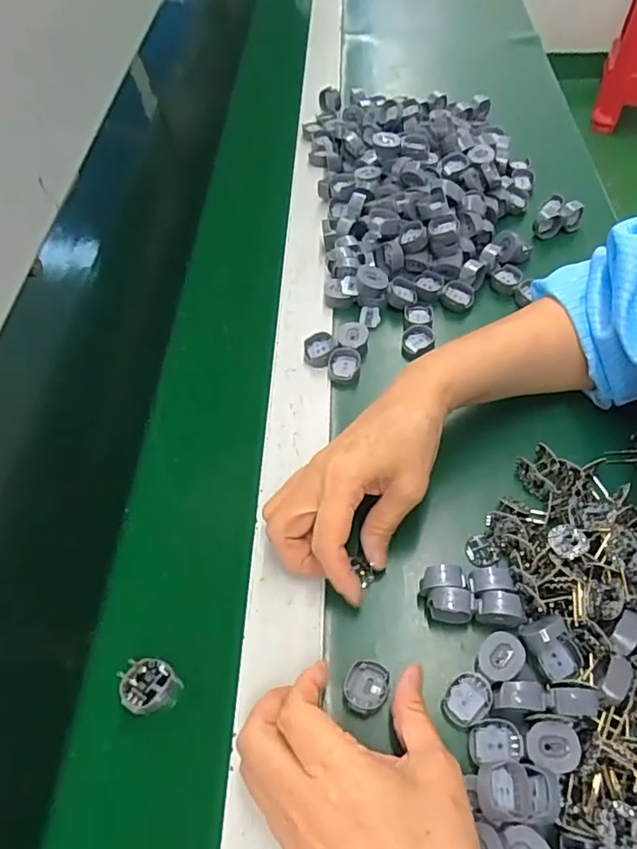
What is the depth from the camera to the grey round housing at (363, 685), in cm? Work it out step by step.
Edges: (366, 660), (366, 717)
Actual size across the view ~ 3.3 cm
Apparent size = 717 - 660 = 57 px
Focal length ~ 560 px
Depth = focal length * actual size / apparent size = 560 * 3.3 / 57 = 32.4 cm
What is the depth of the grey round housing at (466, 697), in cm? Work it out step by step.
Edges: (467, 672), (467, 730)
Actual size across the view ~ 3.3 cm
Apparent size = 730 - 672 = 58 px
Depth = focal length * actual size / apparent size = 560 * 3.3 / 58 = 31.9 cm
